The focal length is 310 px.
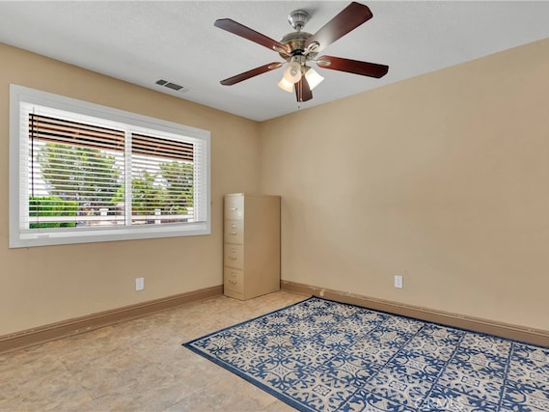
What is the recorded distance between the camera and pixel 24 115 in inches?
103

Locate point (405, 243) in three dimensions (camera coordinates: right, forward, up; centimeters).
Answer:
(135, 320, -39)

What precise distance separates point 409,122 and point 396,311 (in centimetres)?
196

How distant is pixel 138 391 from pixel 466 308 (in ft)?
8.99

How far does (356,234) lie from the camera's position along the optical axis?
11.7 ft

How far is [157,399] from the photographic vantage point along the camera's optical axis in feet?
6.05

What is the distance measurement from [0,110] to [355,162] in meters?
3.30

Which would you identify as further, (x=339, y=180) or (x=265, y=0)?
(x=339, y=180)

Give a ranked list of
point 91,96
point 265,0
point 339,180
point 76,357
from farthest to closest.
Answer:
1. point 339,180
2. point 91,96
3. point 76,357
4. point 265,0

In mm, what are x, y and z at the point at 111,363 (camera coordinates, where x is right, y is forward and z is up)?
(-1182, 2278, -1141)

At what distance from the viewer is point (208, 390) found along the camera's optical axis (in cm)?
194

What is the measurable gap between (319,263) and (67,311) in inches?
105

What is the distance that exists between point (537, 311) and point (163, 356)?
2.97 m

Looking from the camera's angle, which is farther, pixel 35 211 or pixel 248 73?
pixel 35 211

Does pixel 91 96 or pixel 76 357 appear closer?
pixel 76 357

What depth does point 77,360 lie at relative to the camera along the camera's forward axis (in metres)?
2.32

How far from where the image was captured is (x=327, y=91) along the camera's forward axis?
136 inches

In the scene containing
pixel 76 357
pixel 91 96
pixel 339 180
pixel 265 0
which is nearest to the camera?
pixel 265 0

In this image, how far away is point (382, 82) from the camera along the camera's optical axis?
3.25m

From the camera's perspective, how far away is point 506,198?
2.61 m

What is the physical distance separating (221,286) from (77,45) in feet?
9.63

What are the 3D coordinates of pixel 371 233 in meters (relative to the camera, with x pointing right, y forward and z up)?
(1.08, 3.44, -0.30)

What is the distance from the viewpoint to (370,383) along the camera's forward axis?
198 cm
